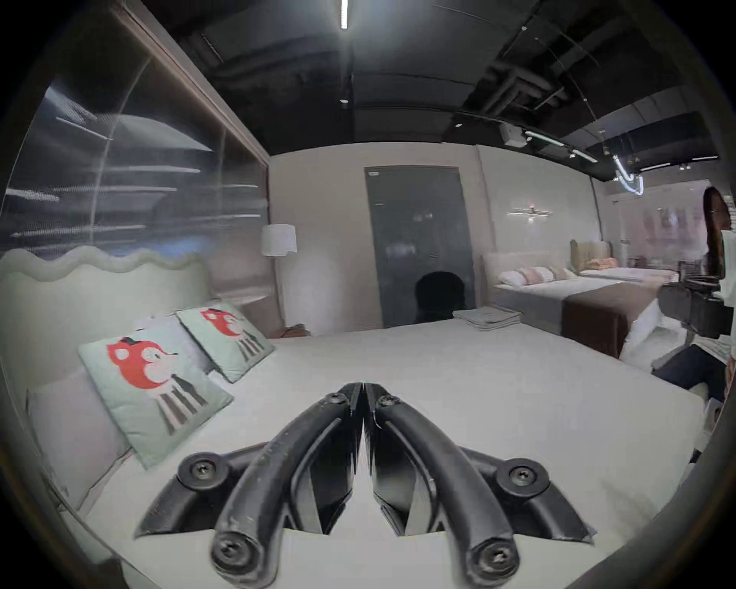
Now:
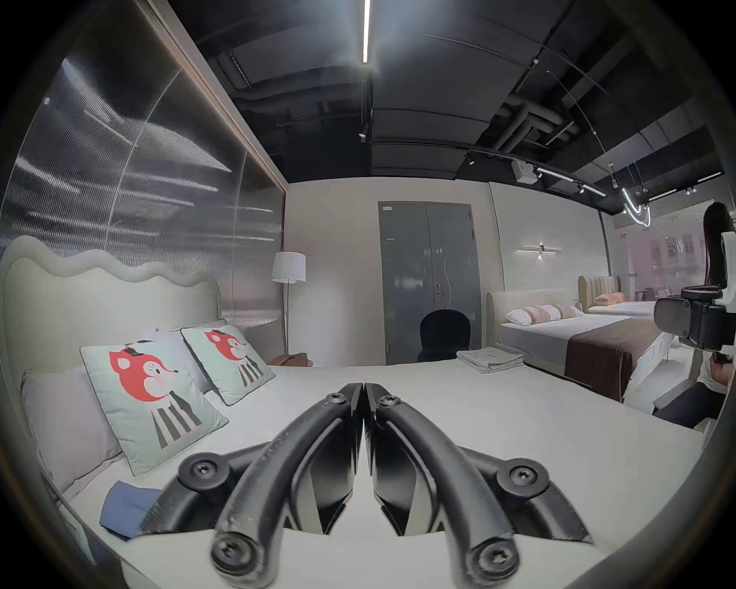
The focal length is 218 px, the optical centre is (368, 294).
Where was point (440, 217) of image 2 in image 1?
[429, 181]
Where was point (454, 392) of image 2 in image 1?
[454, 350]
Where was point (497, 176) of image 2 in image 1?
[485, 139]
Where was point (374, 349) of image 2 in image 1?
[370, 314]
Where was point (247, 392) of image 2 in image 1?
[250, 367]
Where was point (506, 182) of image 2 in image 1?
[494, 145]
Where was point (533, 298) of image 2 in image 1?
[526, 259]
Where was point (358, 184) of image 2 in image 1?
[343, 151]
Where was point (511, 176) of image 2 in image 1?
[499, 139]
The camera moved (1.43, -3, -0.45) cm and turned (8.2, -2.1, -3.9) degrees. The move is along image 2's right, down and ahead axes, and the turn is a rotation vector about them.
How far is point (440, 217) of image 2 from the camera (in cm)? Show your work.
In image 1: (429, 181)
Lens distortion: too large to triangulate
Estimated depth ≈ 296.3 cm
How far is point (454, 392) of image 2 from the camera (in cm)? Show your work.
In image 1: (454, 350)
Lens distortion: too large to triangulate
Estimated depth ≈ 81.9 cm
